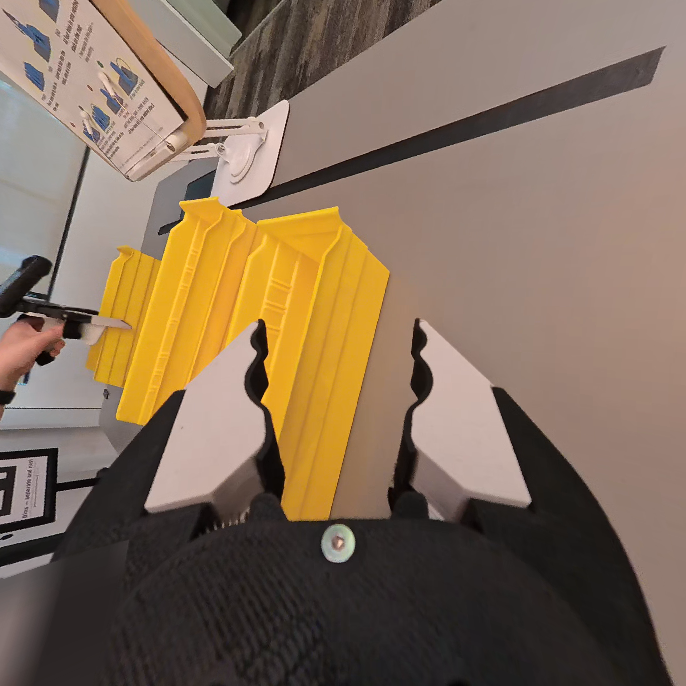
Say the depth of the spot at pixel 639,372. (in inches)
6.6
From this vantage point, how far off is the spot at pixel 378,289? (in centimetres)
27.8
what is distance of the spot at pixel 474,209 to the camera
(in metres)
0.248
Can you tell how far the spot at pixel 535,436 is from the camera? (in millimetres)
74
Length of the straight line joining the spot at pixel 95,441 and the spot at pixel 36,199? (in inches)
77.8
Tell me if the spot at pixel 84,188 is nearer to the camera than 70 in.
no
